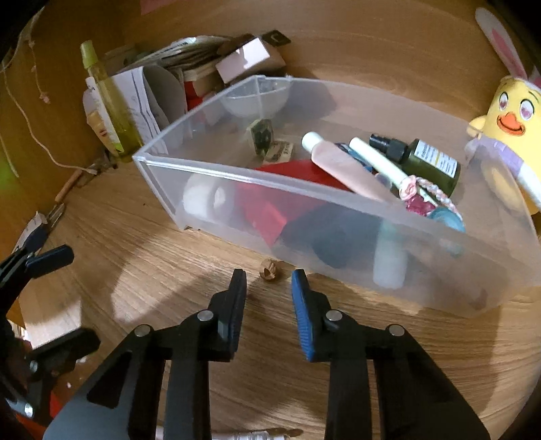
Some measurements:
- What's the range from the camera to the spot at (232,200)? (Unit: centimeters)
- 10.2 centimeters
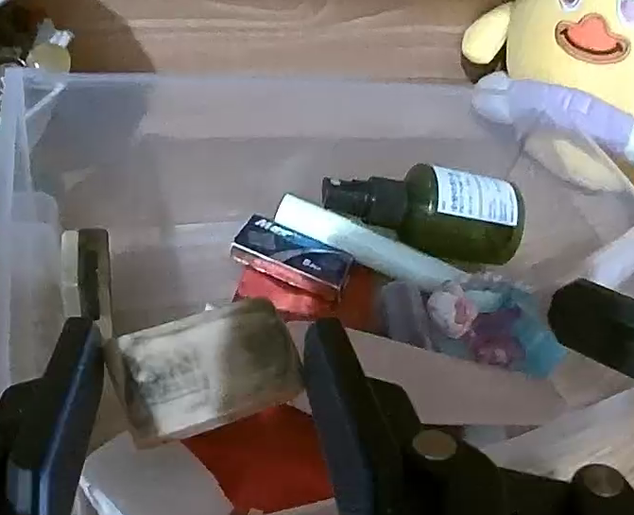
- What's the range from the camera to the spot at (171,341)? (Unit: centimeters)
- 12.0 centimeters
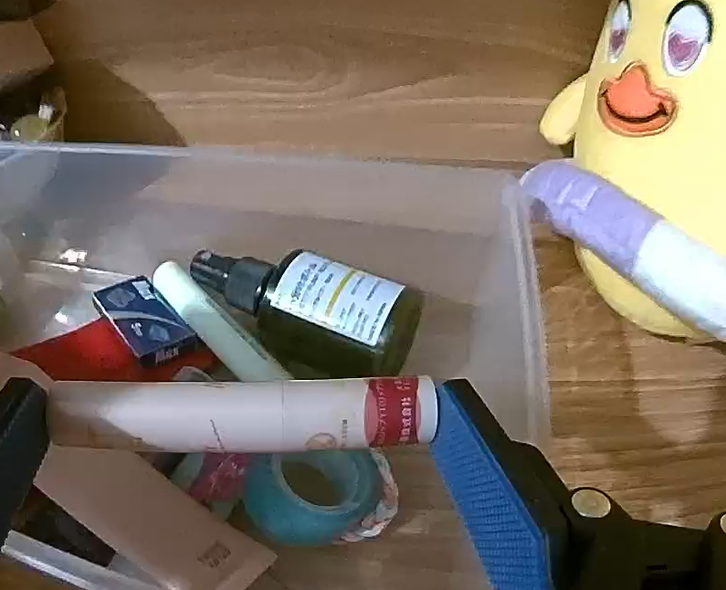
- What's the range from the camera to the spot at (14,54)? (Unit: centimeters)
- 24.7 centimeters
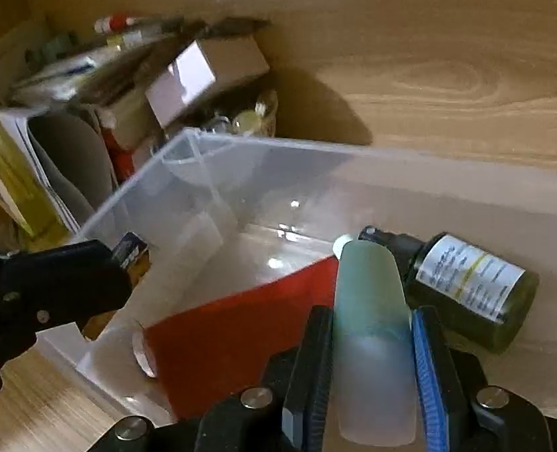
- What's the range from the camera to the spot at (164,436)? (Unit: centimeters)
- 7.8 centimeters
